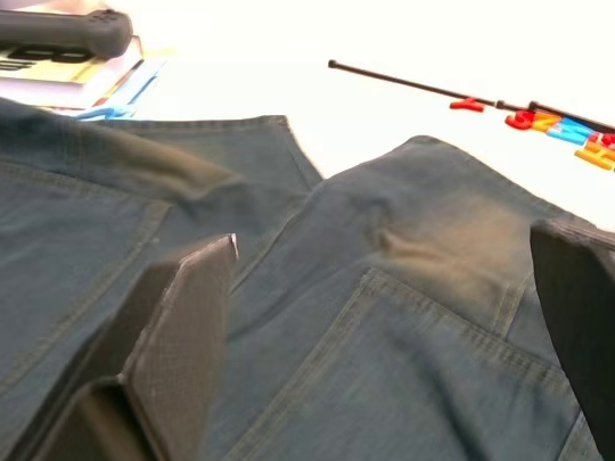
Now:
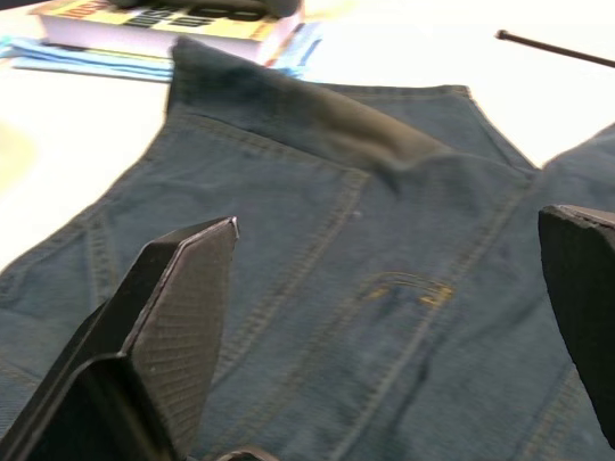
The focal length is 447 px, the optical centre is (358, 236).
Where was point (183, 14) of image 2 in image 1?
[3, 57]
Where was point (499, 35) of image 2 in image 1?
[329, 65]
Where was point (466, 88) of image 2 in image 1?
[284, 117]
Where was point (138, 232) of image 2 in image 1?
out of view
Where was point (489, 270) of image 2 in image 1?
[254, 280]
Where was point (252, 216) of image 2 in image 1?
[53, 252]
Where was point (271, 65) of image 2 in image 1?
[99, 104]
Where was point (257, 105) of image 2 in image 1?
[64, 148]
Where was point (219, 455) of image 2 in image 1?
out of view
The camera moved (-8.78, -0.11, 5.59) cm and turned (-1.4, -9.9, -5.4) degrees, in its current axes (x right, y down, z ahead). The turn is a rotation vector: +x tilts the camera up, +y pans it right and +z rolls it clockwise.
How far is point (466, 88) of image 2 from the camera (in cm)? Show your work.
Match in image 1: (284, 117)
Lens distortion: small
Corrected for the turn = (284, 117) rotated by (1.4, 9.9, 5.4) degrees = (373, 104)
Disparity in x = 373 - 466 = -93 px
Pixels from centre = 373 - 358 = 15 px
Depth = (focal length × move right - pixels from centre × move ahead) / disparity = (447 × (-8.78) - 15 × 5.59) / (-93) = (-3924.66 - 83.85) / (-93) = -4008.51 / (-93) = 43.1 cm
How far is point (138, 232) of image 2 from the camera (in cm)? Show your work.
Match in image 1: out of view, so can't triangulate
Estimated depth ≈ 25.8 cm
